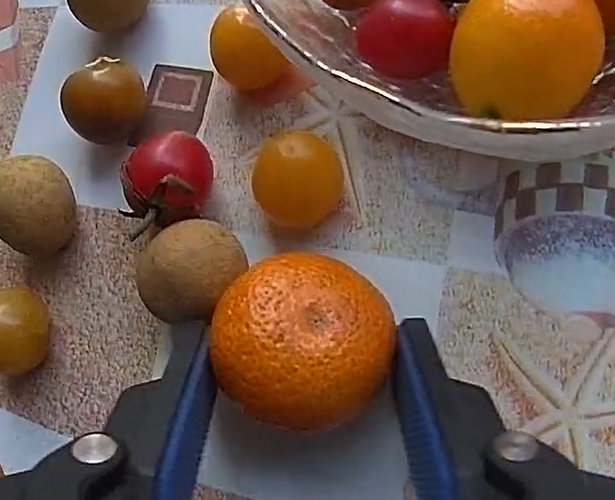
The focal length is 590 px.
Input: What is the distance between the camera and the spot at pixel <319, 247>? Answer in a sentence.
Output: The estimated depth of the spot at pixel <319, 247> from the camera is 14.0 cm.
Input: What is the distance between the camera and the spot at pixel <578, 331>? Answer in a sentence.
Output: The estimated depth of the spot at pixel <578, 331> from the camera is 12.4 cm.
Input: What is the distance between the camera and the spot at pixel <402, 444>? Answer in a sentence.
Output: The estimated depth of the spot at pixel <402, 444> from the camera is 12.8 cm.
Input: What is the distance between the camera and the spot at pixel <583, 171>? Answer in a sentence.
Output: The estimated depth of the spot at pixel <583, 171> from the camera is 12.9 cm.
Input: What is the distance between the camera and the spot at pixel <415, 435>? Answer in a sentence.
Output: The estimated depth of the spot at pixel <415, 435> from the camera is 9.7 cm.
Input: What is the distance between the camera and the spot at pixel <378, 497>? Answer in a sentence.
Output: The estimated depth of the spot at pixel <378, 497> from the camera is 12.8 cm.
